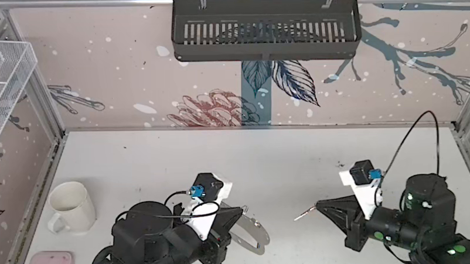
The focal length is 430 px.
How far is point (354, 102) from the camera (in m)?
1.247
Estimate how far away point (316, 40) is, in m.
1.086
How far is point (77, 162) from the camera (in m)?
1.192
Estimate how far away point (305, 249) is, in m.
0.991
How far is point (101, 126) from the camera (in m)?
1.297
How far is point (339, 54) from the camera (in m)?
0.951
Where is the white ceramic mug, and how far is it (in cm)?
(72, 208), 94.0 cm
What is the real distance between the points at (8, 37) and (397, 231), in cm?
96.5
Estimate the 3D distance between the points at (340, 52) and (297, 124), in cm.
36.4
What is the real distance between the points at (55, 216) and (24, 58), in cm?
34.8
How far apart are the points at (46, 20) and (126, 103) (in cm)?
30.6
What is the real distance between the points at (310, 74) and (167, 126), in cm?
45.3
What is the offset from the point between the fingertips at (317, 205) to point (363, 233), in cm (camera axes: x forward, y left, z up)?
-7.2, -6.3, -4.1
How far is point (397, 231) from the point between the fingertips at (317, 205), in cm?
14.9
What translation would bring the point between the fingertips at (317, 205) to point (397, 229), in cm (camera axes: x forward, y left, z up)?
-10.5, -10.6, -2.9
